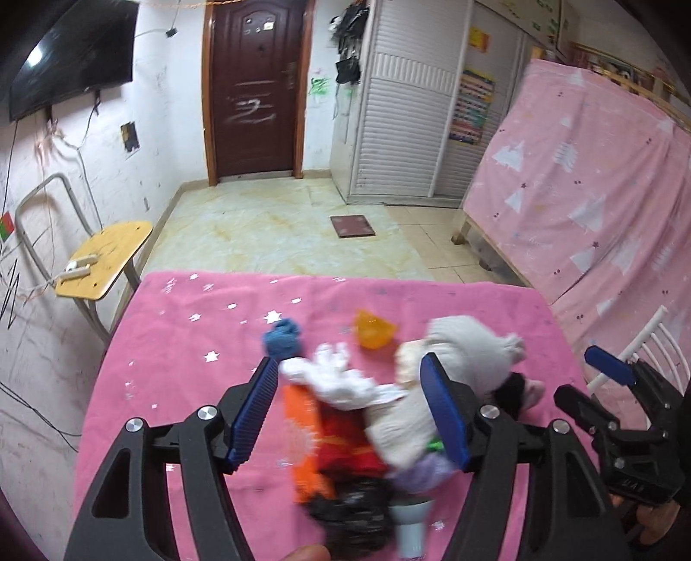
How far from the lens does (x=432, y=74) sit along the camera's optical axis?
1.340m

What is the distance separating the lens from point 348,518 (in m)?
0.118

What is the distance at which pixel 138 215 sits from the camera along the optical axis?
48.56 inches

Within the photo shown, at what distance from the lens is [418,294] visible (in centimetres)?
31.3

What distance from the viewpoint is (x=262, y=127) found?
193.9 cm

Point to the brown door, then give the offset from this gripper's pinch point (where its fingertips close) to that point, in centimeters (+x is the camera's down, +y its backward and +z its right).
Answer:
[254,108], offset (-164.7, -165.6, -80.6)

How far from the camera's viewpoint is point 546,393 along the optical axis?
22.7cm

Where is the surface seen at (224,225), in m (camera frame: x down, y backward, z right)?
(-0.484, -1.687, -0.861)

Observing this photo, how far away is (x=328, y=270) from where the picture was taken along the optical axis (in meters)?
1.471

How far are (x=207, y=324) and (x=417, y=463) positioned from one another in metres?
0.229

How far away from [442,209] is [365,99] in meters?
1.198

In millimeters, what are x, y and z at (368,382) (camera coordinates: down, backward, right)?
(63, -180, 15)

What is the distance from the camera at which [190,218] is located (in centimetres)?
172.9

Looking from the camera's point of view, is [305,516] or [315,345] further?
[315,345]

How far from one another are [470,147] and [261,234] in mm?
1882

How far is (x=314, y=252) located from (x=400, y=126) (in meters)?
1.142

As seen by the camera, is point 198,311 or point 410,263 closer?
point 198,311

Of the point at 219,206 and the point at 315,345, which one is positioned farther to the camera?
the point at 219,206
